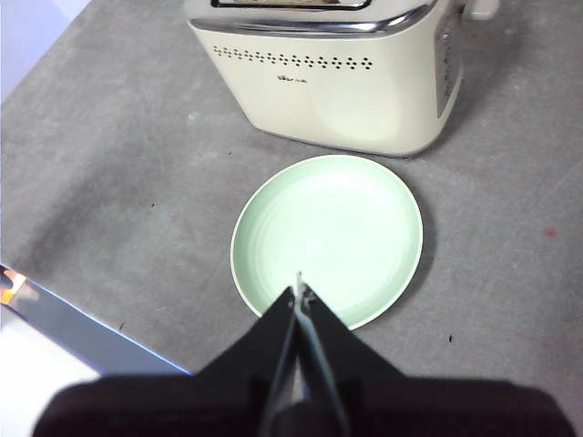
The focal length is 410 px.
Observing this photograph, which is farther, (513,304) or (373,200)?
(373,200)

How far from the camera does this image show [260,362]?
8.3 centimetres

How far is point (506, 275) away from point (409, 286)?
0.083 m

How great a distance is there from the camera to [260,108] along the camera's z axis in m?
0.463

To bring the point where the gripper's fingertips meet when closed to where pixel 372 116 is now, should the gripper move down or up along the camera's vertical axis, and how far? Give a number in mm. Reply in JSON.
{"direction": "up", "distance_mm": 122}

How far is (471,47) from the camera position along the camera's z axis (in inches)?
19.54

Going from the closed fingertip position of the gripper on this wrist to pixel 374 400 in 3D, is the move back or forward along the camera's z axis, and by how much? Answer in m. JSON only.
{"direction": "back", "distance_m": 0.079}

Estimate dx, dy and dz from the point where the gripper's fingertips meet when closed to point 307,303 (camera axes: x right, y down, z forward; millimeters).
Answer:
(3, -2, -19)

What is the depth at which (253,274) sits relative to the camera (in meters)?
0.430

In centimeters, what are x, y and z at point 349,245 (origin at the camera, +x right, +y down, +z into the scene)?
(5.2, 2.9, 42.0)

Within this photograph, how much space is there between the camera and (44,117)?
701 mm

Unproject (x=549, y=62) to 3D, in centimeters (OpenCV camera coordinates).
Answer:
(27.7, -17.1, 45.4)

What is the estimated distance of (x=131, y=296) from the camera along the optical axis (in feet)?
1.567

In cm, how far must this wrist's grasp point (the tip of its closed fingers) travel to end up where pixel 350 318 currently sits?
25.8

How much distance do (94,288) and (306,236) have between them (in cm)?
27.0

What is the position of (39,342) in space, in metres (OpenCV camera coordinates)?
(-0.311, 0.151, 0.495)

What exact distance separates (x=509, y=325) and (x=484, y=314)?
0.068ft

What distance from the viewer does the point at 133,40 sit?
2.396ft

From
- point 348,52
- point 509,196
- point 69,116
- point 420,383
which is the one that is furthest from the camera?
point 69,116

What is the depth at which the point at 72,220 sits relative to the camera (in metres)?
0.564

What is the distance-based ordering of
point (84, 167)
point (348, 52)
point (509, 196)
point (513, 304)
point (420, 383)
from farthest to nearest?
point (84, 167) → point (509, 196) → point (513, 304) → point (348, 52) → point (420, 383)

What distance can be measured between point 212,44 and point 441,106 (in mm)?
228

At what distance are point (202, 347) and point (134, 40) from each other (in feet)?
1.886

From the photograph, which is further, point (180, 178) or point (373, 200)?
point (180, 178)

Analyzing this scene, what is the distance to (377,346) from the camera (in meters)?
0.371

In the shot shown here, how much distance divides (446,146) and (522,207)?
3.97 inches

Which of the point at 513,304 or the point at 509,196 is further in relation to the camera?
the point at 509,196
